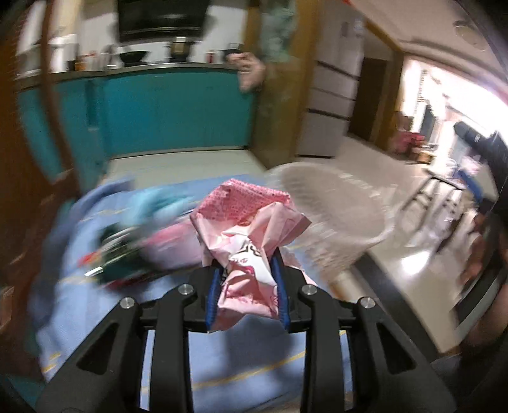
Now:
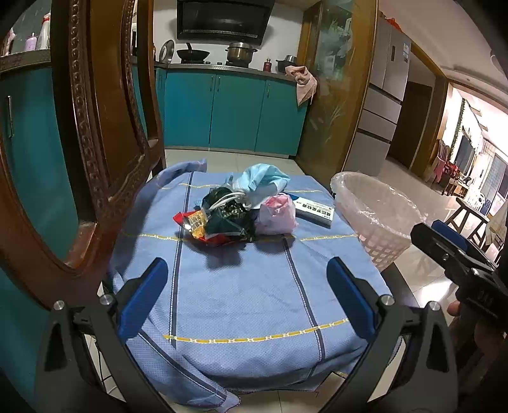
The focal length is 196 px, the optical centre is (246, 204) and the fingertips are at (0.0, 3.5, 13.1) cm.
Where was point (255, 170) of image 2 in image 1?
[137, 201]
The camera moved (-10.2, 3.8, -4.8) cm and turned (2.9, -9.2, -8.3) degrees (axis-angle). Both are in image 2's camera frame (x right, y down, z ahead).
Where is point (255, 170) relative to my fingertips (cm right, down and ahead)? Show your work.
Match in image 1: (137, 201)
Lens distortion: too large to triangulate
Depth ≈ 26.9 cm
Right of the camera = (x − centre x) × depth / focal length = (255 − 246) × 26.9 / 196 = 1.2 cm
Down from the camera = (y − centre y) × depth / focal length = (170 − 204) × 26.9 / 196 = -4.7 cm
Offset = (right, down, depth) − fingertips = (1.2, -4.7, 26.9) − (0.0, 3.5, 13.1) = (1.2, -8.2, 13.8) cm
Between the fingers? no
